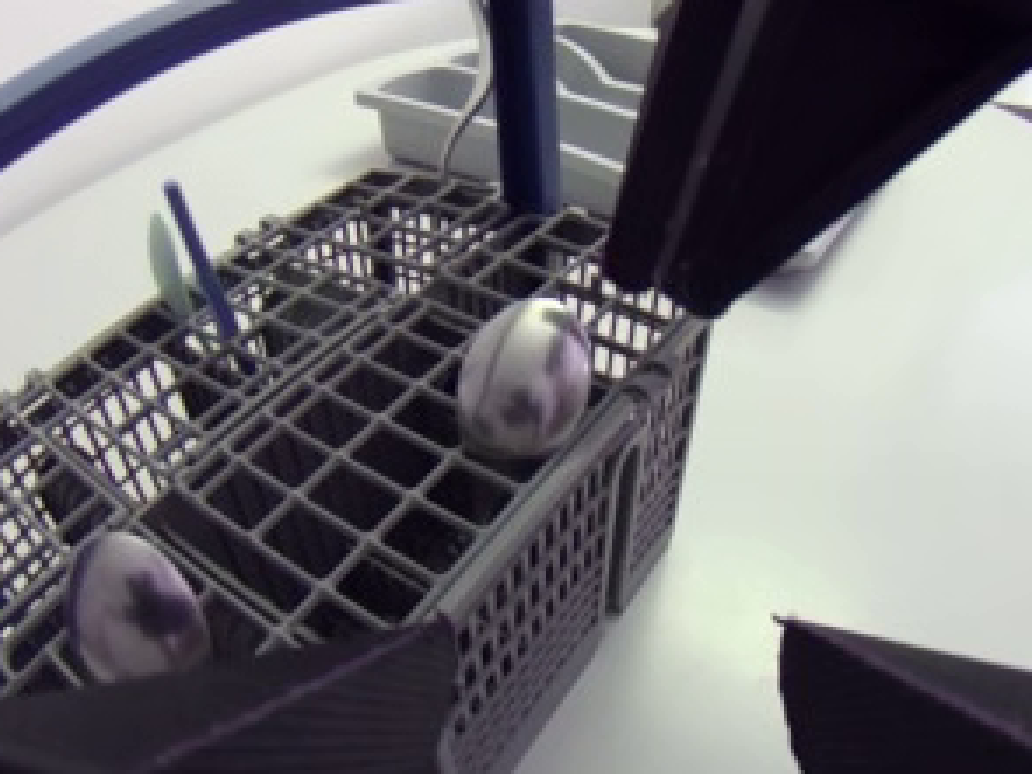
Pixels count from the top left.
the spoon broader than 4cm
(Y/N)
Answer: N.
What distance separates the spoon from the camera in centimeters? A rough figure will do.
Answer: 17cm.
